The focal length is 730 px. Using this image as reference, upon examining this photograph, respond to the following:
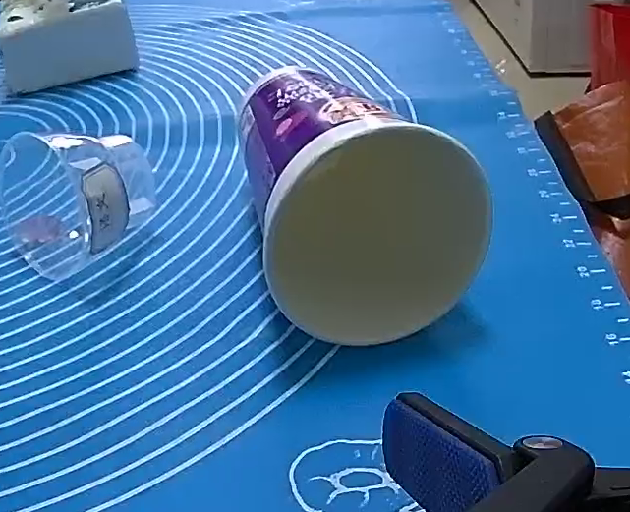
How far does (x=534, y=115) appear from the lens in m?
1.315

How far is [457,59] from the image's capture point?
446 mm

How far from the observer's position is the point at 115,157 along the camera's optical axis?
27.8 centimetres

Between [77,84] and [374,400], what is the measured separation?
0.319 meters

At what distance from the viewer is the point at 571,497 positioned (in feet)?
0.279

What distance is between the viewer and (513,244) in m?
0.295

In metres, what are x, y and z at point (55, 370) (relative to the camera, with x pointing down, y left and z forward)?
(0.041, 0.090, 0.246)

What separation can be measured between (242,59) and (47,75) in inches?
4.99

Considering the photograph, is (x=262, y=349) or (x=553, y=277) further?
(x=553, y=277)

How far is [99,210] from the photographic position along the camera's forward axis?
10.49 inches

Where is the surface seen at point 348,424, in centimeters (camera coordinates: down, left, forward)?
(5.2, -1.1, 22.6)

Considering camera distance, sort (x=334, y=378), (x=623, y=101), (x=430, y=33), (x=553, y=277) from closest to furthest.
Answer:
1. (x=334, y=378)
2. (x=553, y=277)
3. (x=430, y=33)
4. (x=623, y=101)

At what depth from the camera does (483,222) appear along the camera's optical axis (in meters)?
0.239

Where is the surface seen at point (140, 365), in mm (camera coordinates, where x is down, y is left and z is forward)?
(38, 60, 249)

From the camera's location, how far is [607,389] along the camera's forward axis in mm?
231

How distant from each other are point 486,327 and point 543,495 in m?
0.177

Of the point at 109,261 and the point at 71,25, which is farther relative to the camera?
the point at 71,25

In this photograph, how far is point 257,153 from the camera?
267 mm

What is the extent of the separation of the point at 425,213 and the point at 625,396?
3.62 inches

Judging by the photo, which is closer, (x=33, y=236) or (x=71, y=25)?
(x=33, y=236)

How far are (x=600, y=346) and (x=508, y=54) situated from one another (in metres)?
1.418

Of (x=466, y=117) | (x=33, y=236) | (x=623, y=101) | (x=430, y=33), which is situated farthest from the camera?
(x=623, y=101)

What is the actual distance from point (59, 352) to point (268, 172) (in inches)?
3.93
